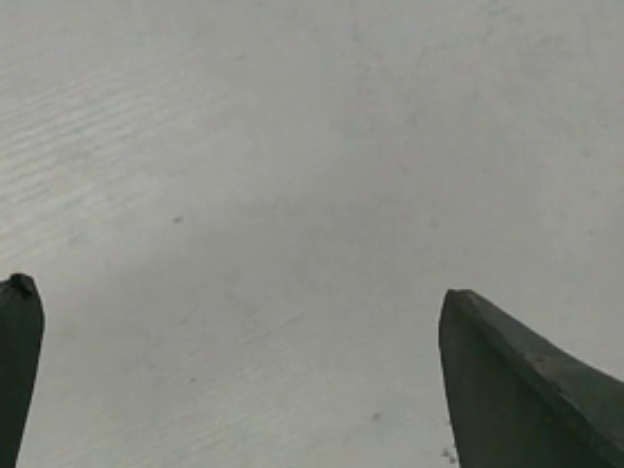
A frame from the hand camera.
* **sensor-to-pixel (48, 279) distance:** 39.5 cm
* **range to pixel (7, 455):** 13.6 cm
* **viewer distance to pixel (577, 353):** 45.6 cm
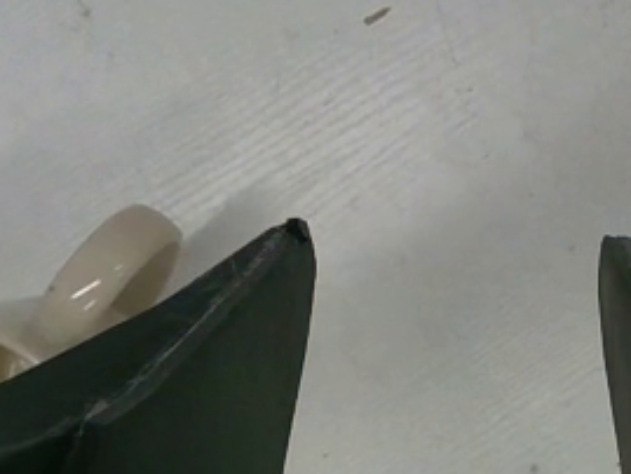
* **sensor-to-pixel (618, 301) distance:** 12.4 cm
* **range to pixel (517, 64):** 39.1 cm
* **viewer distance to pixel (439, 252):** 40.0 cm
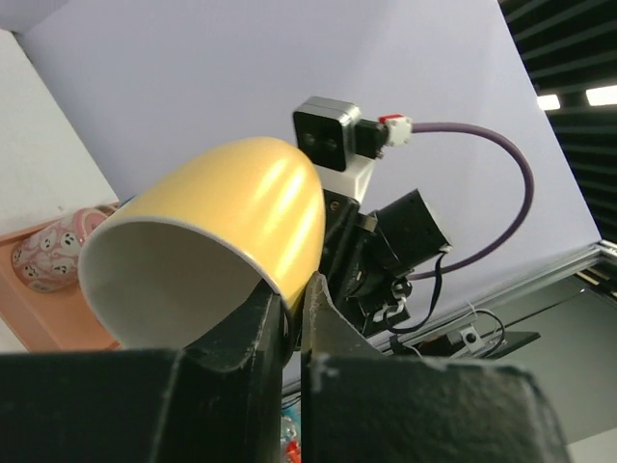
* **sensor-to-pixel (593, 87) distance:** 159.1 cm
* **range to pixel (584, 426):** 210.4 cm
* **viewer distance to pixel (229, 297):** 17.8 cm
